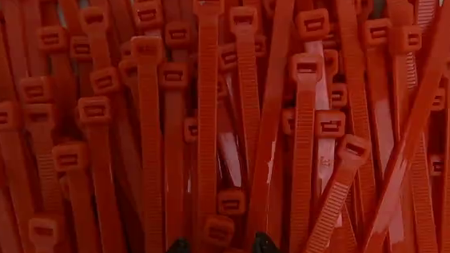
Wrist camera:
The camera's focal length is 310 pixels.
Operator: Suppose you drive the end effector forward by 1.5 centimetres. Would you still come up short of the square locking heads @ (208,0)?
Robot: yes
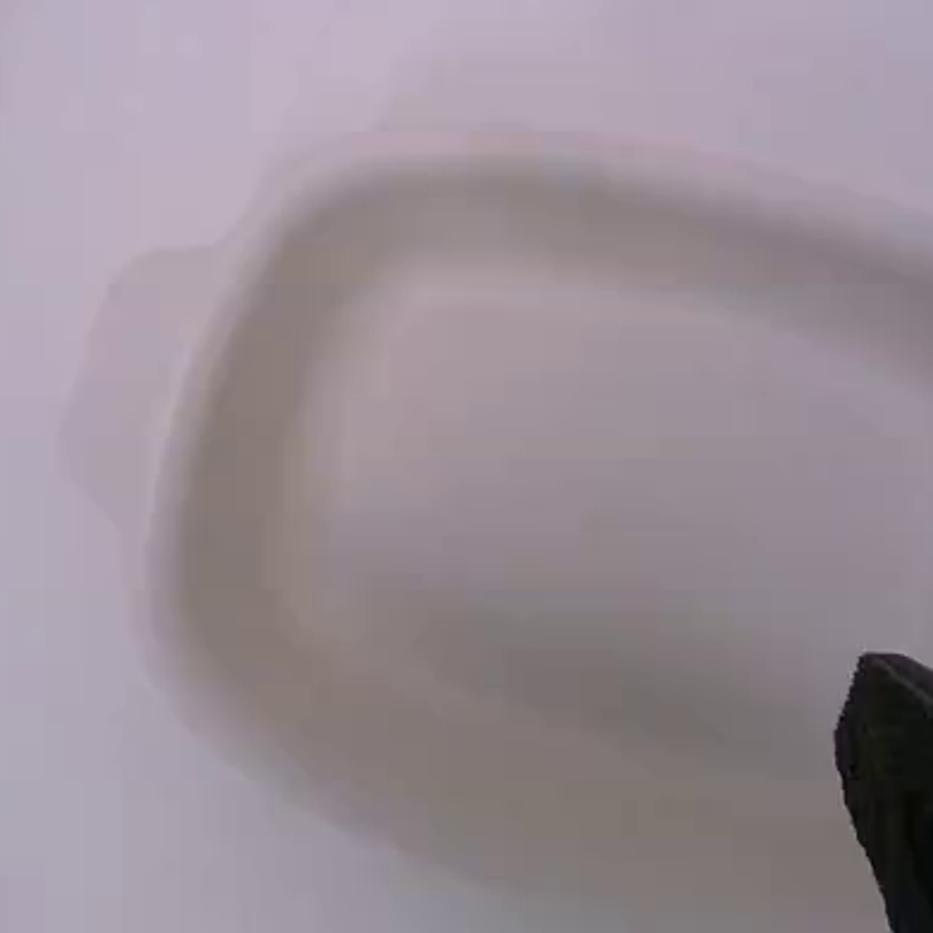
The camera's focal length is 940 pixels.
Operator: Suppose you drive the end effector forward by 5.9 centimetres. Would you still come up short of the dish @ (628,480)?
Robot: yes
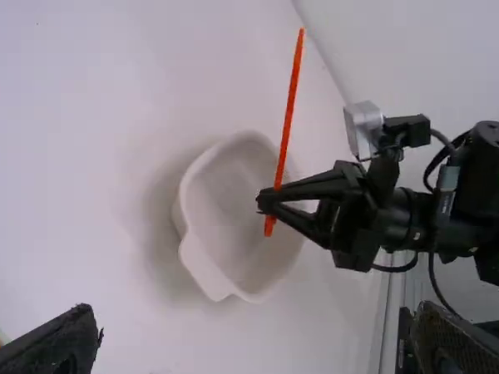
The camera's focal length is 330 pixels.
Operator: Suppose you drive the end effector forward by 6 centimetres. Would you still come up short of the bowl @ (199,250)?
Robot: yes
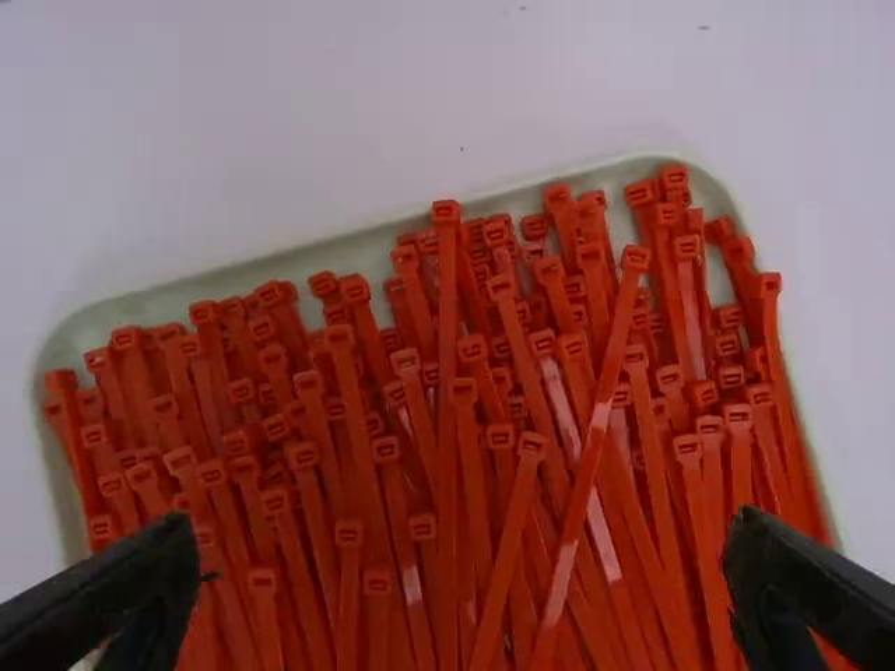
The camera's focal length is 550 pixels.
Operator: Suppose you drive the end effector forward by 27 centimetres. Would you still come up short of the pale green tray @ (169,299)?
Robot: no
